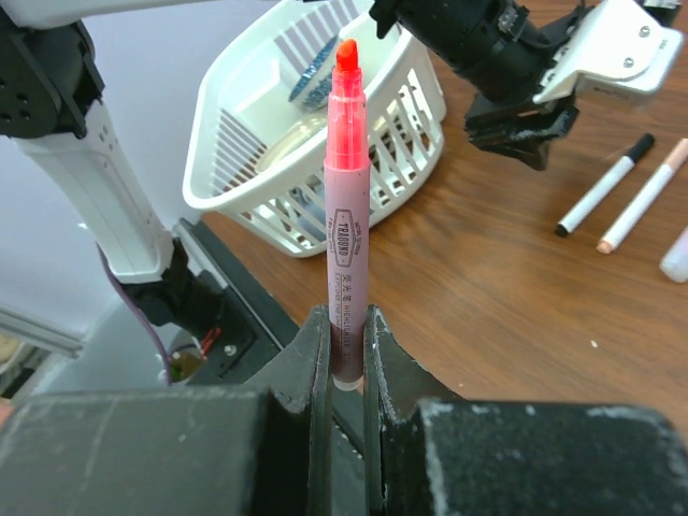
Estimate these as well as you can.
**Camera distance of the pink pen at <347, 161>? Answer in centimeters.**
9.6cm

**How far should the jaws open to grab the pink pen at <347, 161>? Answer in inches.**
0.4in

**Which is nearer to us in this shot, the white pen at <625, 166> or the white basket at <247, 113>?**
the white pen

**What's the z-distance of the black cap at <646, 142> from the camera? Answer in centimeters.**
37.9cm

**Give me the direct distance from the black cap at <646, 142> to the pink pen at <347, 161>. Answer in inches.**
15.7in

